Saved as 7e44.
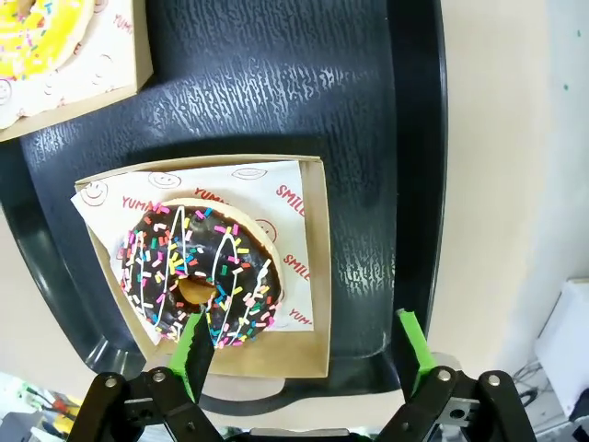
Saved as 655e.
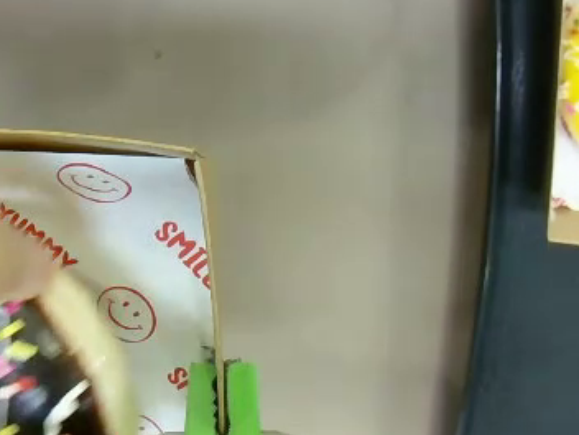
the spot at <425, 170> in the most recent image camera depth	0.28 metres.
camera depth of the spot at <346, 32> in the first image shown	0.14 metres.
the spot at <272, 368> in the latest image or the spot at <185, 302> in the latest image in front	The spot at <185, 302> in the latest image.
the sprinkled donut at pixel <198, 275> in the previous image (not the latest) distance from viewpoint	0.16 metres.
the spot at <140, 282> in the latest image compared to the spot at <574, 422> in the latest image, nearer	The spot at <140, 282> in the latest image.
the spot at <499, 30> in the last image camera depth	0.24 metres.
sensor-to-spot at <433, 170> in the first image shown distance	0.15 metres.
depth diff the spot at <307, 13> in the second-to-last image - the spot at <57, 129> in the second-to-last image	-0.03 metres.
